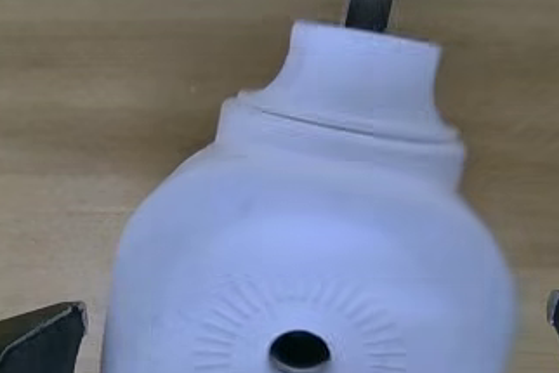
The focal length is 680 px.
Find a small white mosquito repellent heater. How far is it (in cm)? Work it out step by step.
Location: (315, 309)
Edges: (154, 191), (501, 253)
Size in pixels = √((501 − 154)² + (253 − 191)²) = 352 px
Actual size ≈ 4.9 cm
Distance = focal length × actual size ÷ size in pixels = 680 × 4.9 ÷ 352 = 9.5 cm
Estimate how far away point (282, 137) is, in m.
0.092
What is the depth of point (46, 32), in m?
0.128
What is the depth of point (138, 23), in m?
0.126
